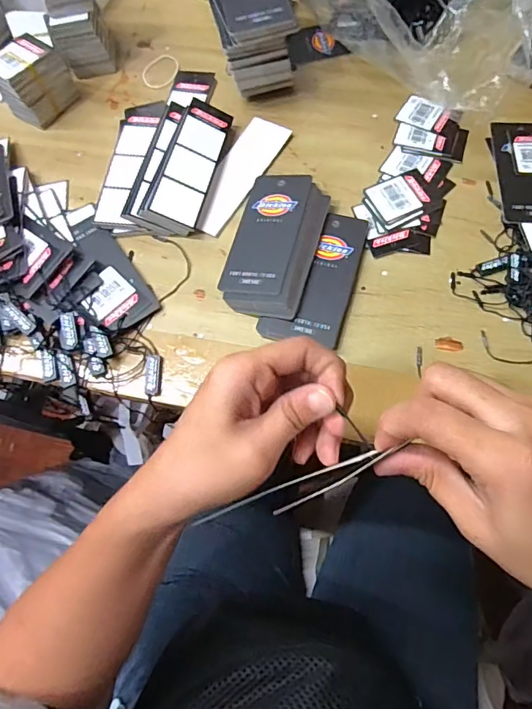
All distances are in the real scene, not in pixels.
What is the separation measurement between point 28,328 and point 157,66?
0.288 meters

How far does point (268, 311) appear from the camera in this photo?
32.8 cm

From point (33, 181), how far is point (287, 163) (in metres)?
0.219

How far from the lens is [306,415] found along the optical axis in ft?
0.714

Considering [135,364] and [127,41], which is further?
[127,41]

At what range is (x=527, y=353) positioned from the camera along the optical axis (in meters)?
0.303

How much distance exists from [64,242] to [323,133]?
0.234m

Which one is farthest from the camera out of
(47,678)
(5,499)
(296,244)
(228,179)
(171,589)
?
(5,499)

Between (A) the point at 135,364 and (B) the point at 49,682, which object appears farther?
(A) the point at 135,364

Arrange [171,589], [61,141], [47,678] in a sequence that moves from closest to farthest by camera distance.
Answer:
[47,678] < [61,141] < [171,589]

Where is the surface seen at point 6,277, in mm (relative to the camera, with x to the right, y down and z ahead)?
(-188, -57, 347)

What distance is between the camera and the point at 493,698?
19.81 inches

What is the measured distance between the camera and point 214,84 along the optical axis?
0.424m

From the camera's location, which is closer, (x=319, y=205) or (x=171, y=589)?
(x=319, y=205)

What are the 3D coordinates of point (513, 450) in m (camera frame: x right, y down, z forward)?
(0.090, 0.034, 0.165)

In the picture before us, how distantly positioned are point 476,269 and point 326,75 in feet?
0.793

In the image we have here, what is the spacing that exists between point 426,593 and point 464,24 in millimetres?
500

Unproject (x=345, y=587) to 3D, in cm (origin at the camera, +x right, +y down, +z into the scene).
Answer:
(8.0, 22.7, 47.2)

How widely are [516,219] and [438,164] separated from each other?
3.14 inches

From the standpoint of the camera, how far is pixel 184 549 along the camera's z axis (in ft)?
1.676

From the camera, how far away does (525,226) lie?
0.324 m

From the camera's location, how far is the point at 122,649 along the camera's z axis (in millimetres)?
294

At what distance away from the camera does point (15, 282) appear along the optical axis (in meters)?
0.348
